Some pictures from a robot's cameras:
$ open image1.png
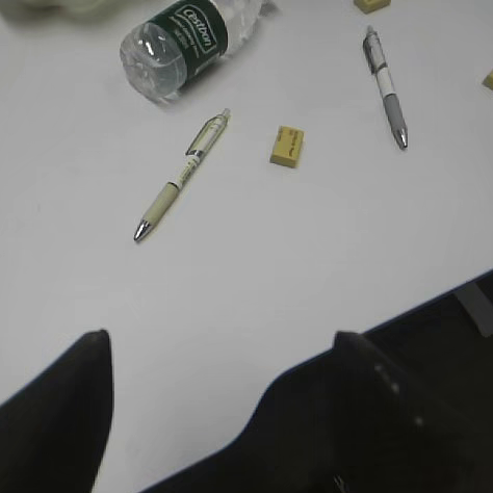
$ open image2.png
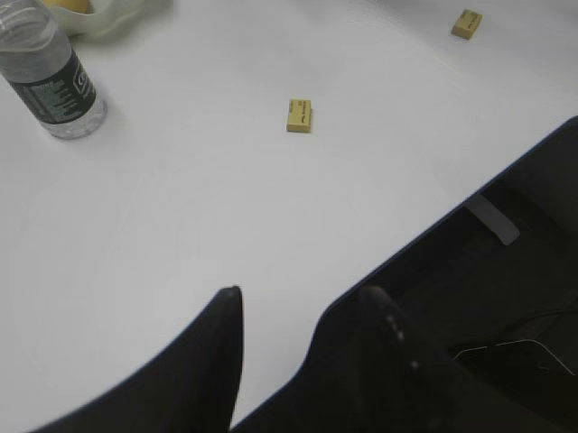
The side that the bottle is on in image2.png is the left.
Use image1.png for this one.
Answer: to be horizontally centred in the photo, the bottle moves right.
